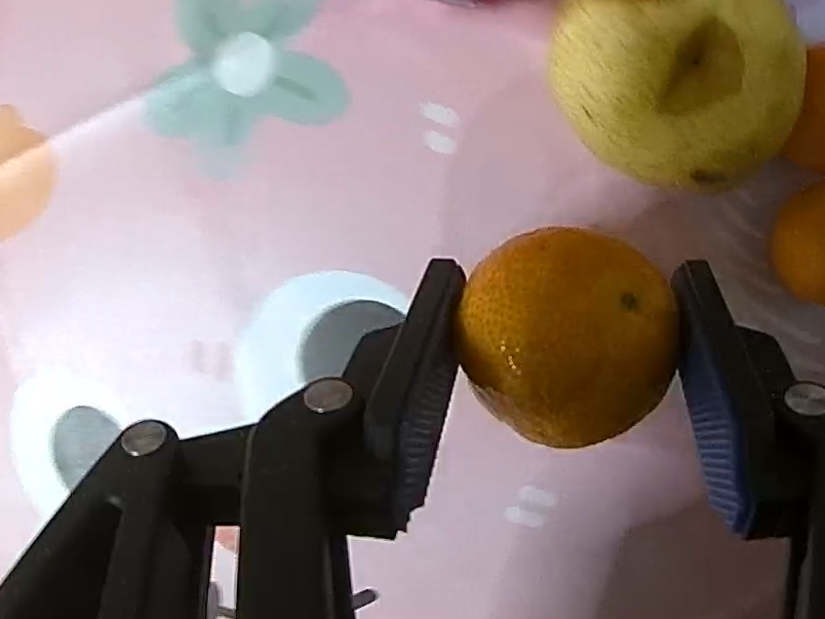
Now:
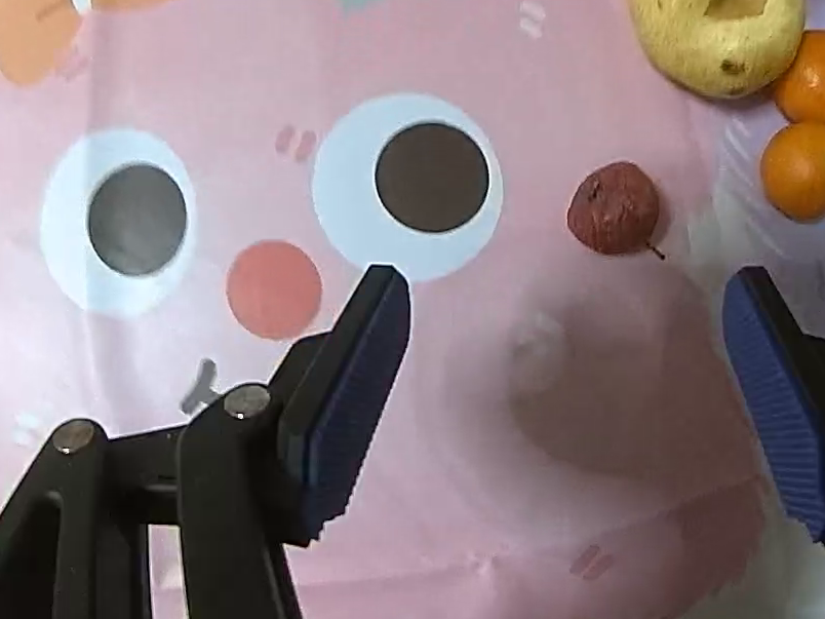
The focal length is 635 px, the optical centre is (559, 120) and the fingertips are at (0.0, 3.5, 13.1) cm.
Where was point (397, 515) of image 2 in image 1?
out of view
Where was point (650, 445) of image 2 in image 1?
[678, 581]
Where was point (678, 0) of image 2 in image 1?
[612, 108]
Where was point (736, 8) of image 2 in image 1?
[701, 91]
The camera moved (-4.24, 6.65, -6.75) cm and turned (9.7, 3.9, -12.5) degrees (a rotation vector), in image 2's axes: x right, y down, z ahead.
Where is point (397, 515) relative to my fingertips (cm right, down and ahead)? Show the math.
Match in image 1: out of view, so can't triangulate
Estimated depth ≈ 17.9 cm
Right of the camera ≈ -5.5 cm
Down from the camera ≈ 13.3 cm
Offset = (right, down, depth) − fingertips = (-5.5, 13.3, 17.9) − (0.0, 3.5, 13.1) = (-5.5, 9.8, 4.8) cm
Would closing now pinch that exact spot? no
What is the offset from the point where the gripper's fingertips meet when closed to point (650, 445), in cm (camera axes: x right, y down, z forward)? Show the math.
Match in image 1: (678, 581)
Lens distortion: too large to triangulate
Estimated depth ≈ 21.1 cm
Right of the camera ≈ 3.3 cm
Down from the camera ≈ 12.0 cm
Offset = (right, down, depth) − fingertips = (3.3, 12.0, 21.1) − (0.0, 3.5, 13.1) = (3.3, 8.5, 8.0) cm
Would closing now pinch that exact spot? no
